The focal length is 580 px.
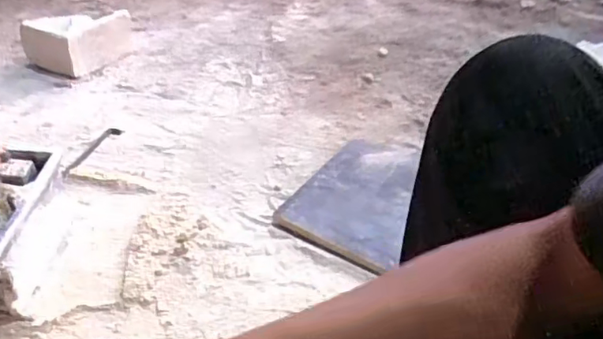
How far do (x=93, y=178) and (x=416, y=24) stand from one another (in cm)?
94.3

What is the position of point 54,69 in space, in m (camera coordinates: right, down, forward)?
(-0.533, -0.217, 1.210)

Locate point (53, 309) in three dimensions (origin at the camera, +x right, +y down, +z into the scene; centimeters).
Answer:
(-33.6, 18.9, 72.9)

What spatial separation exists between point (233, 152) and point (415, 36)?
664 mm

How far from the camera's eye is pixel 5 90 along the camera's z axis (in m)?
1.151

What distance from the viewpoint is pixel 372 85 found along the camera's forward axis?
1.253 m

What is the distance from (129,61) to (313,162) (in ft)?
1.741

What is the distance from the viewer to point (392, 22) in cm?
151.7

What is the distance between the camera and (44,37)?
3.881ft

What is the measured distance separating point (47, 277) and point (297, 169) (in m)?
0.459

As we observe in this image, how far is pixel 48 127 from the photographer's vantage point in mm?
1050

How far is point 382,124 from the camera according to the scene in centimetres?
113.6

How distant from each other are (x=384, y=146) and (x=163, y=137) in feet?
1.318

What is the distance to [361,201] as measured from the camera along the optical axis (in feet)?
3.090

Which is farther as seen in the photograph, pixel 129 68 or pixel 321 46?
pixel 321 46

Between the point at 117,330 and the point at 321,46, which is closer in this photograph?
the point at 117,330

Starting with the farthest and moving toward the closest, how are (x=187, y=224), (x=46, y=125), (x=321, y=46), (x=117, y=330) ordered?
1. (x=321, y=46)
2. (x=46, y=125)
3. (x=187, y=224)
4. (x=117, y=330)

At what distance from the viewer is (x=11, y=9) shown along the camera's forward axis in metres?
1.463

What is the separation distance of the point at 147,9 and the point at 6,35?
355 millimetres

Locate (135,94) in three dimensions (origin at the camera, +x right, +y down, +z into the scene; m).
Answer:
(-0.345, -0.154, 1.177)

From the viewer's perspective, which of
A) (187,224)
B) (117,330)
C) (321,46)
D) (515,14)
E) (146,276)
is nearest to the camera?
(117,330)

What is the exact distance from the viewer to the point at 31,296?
2.405 ft

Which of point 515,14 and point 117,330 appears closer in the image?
point 117,330
